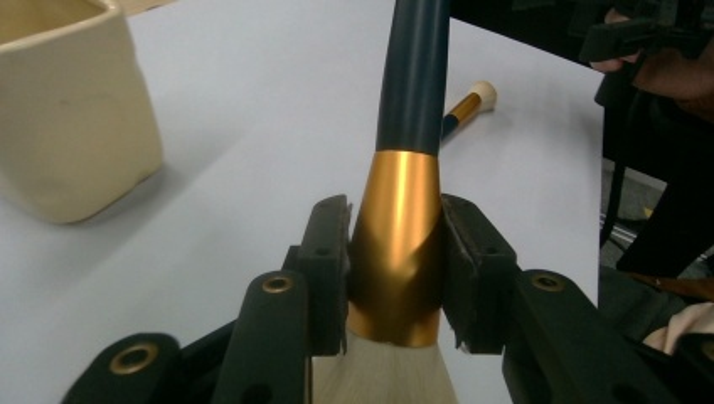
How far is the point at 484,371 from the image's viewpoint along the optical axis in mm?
206

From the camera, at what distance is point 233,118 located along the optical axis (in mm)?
305

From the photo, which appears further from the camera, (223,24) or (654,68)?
(223,24)

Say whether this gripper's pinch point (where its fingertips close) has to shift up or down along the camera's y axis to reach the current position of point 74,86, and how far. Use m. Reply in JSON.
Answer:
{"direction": "up", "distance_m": 0.062}

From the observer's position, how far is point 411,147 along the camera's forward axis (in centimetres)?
8.1

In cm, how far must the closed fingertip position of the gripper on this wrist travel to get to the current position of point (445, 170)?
21.1

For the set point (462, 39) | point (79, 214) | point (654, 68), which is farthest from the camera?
point (462, 39)

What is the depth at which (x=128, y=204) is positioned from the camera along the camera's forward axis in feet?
0.767

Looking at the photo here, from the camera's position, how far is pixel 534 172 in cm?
33.3

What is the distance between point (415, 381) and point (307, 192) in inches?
7.95

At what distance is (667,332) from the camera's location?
293 millimetres

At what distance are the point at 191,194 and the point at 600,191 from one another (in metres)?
0.346

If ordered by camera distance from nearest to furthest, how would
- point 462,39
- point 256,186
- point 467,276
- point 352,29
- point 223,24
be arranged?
point 467,276
point 256,186
point 223,24
point 352,29
point 462,39

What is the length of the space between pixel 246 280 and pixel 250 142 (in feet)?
0.401

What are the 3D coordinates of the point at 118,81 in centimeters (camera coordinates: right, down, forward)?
(-12.6, -6.3, 19.1)

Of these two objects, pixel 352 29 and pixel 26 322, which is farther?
pixel 352 29

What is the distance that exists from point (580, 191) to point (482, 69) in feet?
0.644

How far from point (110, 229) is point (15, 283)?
1.93 inches

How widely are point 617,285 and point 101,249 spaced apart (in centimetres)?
43.2

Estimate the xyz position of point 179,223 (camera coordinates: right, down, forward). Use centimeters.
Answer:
(-11.3, 1.3, 23.2)

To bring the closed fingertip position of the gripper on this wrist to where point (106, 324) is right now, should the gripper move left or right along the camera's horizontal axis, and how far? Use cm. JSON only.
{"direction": "left", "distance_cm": 13.8}

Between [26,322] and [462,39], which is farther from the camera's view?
[462,39]

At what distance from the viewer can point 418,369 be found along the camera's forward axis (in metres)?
0.079

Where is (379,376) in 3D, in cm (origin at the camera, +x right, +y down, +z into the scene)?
(0.5, 3.7, 7.7)

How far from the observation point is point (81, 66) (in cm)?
17.0

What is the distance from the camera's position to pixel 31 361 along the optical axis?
0.170 meters

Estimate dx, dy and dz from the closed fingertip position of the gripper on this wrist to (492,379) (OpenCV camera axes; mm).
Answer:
(66, 92, 90)
